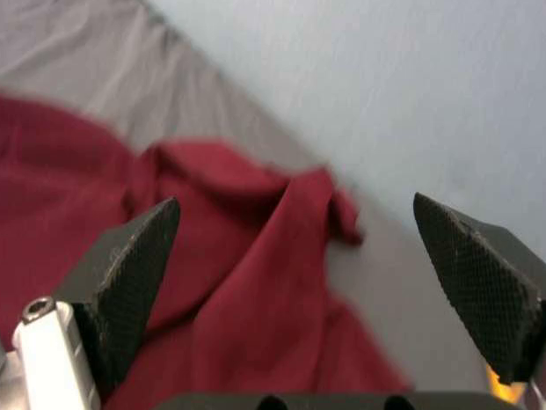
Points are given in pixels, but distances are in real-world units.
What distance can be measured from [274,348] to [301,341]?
0.022 meters

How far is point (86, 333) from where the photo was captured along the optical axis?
0.068 m

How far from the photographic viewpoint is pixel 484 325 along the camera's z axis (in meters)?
0.084

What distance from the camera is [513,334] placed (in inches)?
2.92

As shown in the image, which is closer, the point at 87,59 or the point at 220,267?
the point at 220,267

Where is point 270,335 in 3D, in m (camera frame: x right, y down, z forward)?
(-0.002, 0.073, 0.213)

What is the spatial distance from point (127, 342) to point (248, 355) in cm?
13.6

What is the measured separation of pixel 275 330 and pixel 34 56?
381 millimetres

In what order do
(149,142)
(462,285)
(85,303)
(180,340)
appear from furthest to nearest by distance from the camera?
(149,142) → (180,340) → (462,285) → (85,303)

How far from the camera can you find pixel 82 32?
389 millimetres

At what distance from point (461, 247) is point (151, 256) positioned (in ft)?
0.336

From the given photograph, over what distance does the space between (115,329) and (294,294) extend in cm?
17.2

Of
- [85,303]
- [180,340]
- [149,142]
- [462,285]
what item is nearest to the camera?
[85,303]

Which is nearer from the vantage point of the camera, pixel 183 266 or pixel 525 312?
pixel 525 312

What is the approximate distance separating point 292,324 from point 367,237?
0.448 feet

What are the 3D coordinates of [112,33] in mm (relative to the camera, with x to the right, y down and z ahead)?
(-227, -182, 401)

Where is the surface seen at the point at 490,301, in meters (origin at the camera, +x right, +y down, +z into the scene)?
(0.063, 0.021, 0.081)

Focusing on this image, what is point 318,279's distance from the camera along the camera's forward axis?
0.249 meters

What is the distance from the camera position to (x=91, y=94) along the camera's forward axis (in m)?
0.333

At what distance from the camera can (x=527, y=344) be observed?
7.1 centimetres

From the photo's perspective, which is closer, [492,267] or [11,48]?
[492,267]

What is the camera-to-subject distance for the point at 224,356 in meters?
0.198

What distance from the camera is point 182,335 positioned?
0.210 metres
